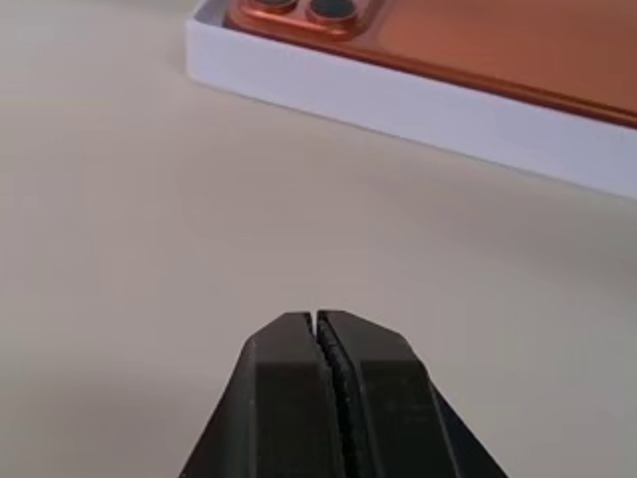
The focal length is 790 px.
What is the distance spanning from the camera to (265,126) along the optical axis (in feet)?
0.762

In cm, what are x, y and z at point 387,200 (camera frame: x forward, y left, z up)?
(21.4, -1.8, 1.0)

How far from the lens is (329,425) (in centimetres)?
7.0

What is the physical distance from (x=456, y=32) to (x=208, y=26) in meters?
0.073

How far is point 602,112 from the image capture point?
217 millimetres

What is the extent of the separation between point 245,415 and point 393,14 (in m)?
0.191

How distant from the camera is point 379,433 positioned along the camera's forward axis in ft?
0.226

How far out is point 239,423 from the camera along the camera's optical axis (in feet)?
0.231

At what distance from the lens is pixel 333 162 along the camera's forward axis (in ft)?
0.734

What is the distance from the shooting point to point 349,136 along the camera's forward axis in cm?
23.2

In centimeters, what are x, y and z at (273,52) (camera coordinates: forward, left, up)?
(22.9, 1.3, 5.4)

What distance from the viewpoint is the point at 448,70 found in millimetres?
224

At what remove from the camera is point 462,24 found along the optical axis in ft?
0.788

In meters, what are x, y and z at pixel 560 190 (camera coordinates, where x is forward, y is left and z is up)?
(0.222, -0.065, 0.013)

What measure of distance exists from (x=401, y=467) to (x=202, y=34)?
0.190 meters

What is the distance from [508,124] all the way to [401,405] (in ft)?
0.527
